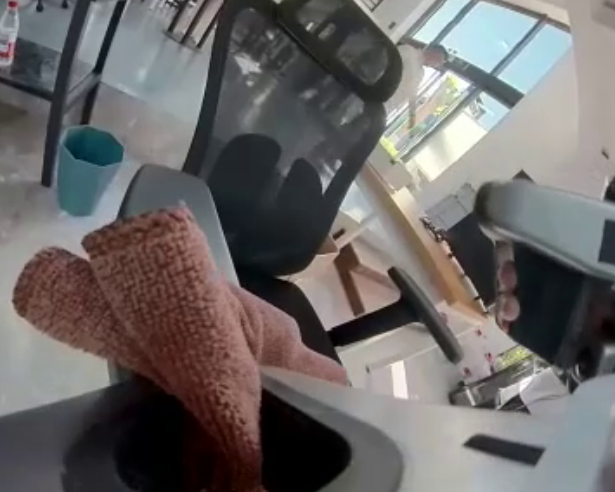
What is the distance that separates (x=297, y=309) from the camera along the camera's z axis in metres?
0.704

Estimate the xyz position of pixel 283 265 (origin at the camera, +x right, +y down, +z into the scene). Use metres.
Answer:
(-0.065, 0.056, 0.734)

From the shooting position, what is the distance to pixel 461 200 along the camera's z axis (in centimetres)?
350.0

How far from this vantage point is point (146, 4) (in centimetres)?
252.6

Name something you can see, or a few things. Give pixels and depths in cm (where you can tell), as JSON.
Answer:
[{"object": "teal bin", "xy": [90, 170], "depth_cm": 61.1}, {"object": "cloth", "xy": [179, 304]}]

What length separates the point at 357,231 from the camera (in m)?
2.057

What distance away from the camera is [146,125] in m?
1.064

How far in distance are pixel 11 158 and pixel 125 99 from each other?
0.605 metres

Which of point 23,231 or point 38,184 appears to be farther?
point 38,184

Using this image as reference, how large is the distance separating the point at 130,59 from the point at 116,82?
0.483 m

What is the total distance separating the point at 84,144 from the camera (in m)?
0.675

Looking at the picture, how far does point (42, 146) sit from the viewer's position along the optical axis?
0.714 meters

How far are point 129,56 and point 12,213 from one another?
1351 mm

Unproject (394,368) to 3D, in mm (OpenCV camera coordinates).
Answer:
(687, 905, 1958)

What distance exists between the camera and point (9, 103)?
0.641m

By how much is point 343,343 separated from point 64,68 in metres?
1.093

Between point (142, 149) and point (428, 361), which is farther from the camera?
point (428, 361)

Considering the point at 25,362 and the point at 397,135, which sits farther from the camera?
the point at 397,135
